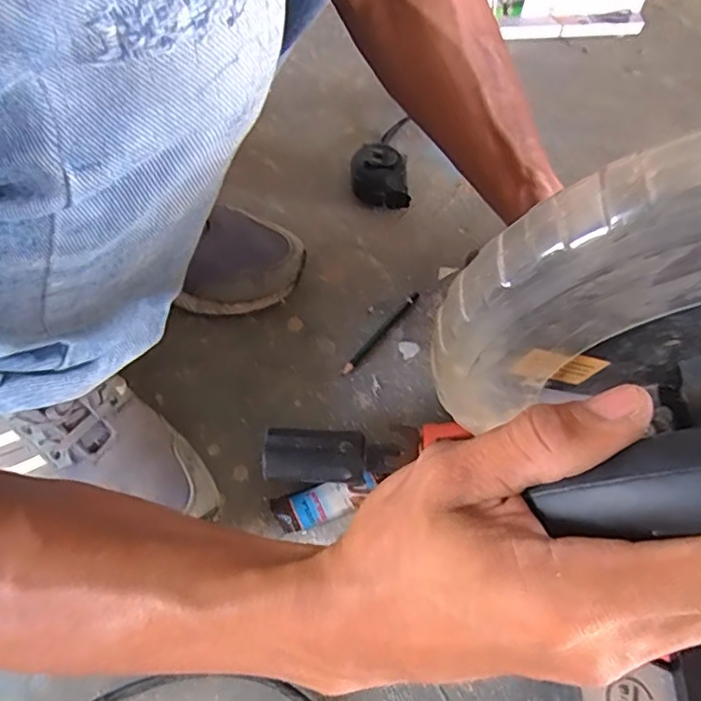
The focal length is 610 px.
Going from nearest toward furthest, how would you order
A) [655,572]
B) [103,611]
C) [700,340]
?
[655,572] → [103,611] → [700,340]

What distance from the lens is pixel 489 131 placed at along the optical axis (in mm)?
404

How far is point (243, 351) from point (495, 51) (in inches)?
12.29

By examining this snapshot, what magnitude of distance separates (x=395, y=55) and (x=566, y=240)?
0.766 feet

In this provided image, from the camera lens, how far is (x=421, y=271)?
1.939ft

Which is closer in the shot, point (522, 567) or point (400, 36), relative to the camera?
point (522, 567)

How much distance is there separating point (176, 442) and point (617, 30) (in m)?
0.73

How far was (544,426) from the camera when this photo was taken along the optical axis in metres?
0.18

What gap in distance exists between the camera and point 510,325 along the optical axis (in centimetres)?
25.0

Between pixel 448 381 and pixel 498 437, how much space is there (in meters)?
0.12

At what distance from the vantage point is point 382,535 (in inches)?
7.86

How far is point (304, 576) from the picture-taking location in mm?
217

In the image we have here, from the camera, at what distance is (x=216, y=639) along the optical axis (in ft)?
0.73

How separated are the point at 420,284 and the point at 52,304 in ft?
1.28

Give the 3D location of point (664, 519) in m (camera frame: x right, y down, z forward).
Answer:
(0.085, 0.046, 0.165)

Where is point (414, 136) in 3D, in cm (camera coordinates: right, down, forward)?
(7.0, -23.6, 67.0)

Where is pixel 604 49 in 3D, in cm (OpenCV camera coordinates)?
(31.2, -36.9, 74.5)

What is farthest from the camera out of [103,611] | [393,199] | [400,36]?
[393,199]

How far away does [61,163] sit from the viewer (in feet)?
0.55

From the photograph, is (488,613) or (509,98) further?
(509,98)

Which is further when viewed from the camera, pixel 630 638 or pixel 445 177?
pixel 445 177

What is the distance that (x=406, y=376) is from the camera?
53.8 centimetres

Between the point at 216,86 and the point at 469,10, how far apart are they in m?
0.26
